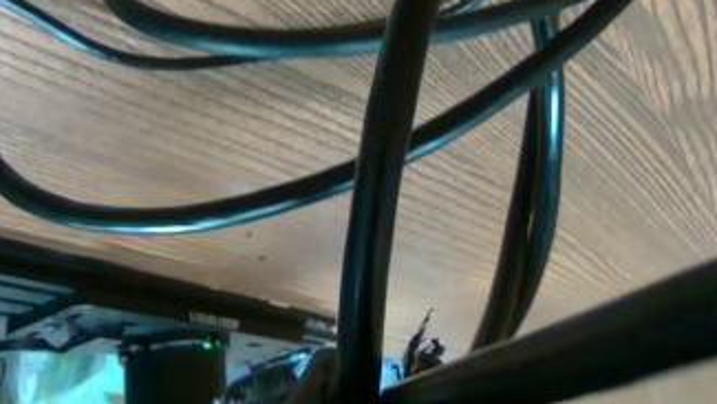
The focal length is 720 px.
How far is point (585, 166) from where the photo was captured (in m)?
0.40

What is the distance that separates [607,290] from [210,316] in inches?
14.69

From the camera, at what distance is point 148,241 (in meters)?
0.40

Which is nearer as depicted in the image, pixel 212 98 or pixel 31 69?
pixel 31 69

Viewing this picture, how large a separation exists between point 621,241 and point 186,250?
31.5cm

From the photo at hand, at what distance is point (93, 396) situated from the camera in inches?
52.87

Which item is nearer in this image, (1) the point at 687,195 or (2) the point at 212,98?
(2) the point at 212,98

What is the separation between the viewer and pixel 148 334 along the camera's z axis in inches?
17.48

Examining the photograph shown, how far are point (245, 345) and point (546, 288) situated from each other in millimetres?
262

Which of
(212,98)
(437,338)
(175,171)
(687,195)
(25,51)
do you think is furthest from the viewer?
(437,338)

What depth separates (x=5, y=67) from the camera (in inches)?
9.70

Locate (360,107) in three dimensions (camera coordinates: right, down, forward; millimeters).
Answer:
(1, -41, 305)

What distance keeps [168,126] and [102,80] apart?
0.04m

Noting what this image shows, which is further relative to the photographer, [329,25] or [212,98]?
[212,98]

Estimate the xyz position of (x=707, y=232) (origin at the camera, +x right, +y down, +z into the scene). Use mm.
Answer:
(272, 24, 550)

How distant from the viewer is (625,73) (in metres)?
0.31

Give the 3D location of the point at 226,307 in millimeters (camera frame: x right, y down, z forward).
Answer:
(-86, 68, 482)

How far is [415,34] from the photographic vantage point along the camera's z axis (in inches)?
3.73

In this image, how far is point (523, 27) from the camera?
27.1 centimetres

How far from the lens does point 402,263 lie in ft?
1.64

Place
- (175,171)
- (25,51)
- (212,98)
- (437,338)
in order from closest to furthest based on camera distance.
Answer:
(25,51)
(212,98)
(175,171)
(437,338)

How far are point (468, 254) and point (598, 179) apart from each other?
117mm

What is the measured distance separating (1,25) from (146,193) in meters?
0.13
